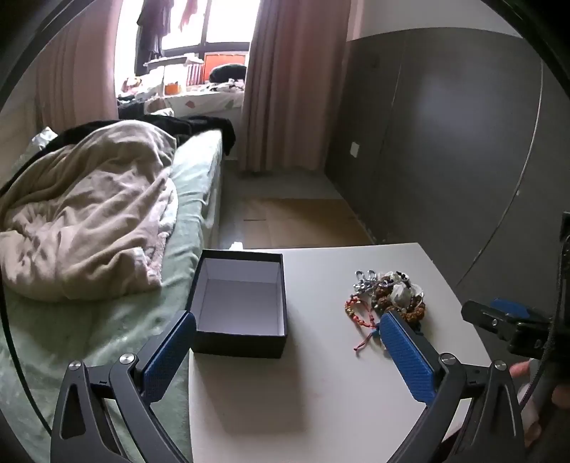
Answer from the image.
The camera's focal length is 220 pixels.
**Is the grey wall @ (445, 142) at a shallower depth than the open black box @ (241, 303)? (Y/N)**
N

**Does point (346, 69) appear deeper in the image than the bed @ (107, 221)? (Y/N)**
Y

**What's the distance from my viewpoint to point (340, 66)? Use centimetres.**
111.8

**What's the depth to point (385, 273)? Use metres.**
0.353

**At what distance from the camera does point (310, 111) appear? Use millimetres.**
1339

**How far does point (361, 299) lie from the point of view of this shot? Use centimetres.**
30.8

